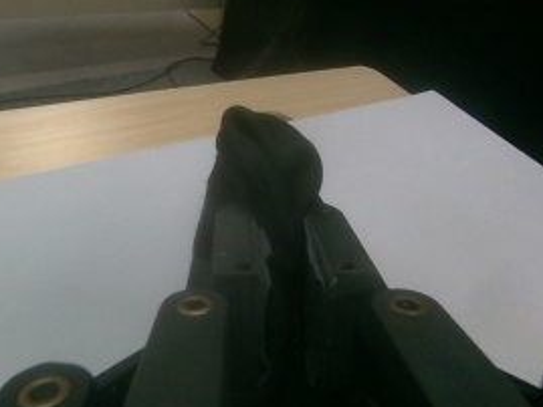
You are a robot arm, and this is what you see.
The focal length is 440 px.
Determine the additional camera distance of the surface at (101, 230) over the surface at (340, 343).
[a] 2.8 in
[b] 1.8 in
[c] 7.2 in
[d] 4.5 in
[c] 7.2 in
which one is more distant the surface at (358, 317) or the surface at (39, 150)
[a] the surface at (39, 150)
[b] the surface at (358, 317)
[a] the surface at (39, 150)
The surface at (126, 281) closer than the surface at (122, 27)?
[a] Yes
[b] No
[a] Yes
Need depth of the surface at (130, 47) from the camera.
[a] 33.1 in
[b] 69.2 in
[b] 69.2 in
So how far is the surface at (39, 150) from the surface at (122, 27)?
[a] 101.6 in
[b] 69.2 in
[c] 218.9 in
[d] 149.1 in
[b] 69.2 in
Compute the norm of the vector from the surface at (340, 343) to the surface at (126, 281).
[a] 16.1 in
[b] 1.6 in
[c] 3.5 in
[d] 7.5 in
[d] 7.5 in
